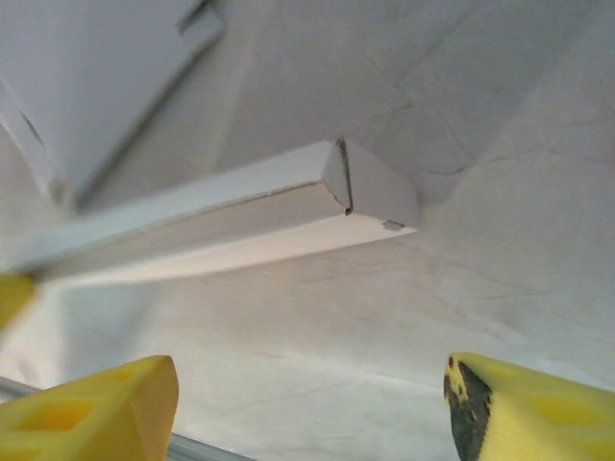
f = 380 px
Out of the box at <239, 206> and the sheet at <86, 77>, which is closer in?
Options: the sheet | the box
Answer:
the box
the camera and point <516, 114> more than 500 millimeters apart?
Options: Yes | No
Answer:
No
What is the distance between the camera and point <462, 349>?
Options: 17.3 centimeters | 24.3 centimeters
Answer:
24.3 centimeters
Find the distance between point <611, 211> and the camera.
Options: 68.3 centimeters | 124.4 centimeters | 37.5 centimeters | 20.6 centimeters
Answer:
20.6 centimeters
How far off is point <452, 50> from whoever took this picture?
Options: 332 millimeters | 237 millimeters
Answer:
237 millimeters
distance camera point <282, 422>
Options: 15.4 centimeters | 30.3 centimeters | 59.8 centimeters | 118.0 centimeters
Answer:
30.3 centimeters
